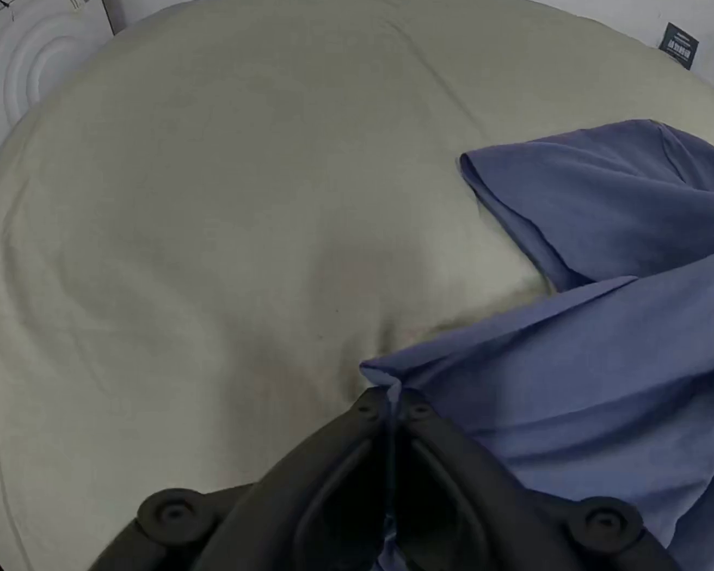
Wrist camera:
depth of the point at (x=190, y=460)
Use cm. 10.3 centimetres or so.
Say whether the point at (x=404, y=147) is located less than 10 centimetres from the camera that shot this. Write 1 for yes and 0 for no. 0
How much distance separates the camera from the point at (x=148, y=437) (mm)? It's 106 millimetres away.
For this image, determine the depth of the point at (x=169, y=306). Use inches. The point at (x=169, y=306) sits about 5.2 inches away.
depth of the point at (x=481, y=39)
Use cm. Roughly 26.0 centimetres.
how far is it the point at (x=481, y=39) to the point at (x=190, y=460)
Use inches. They're about 17.4 inches apart.
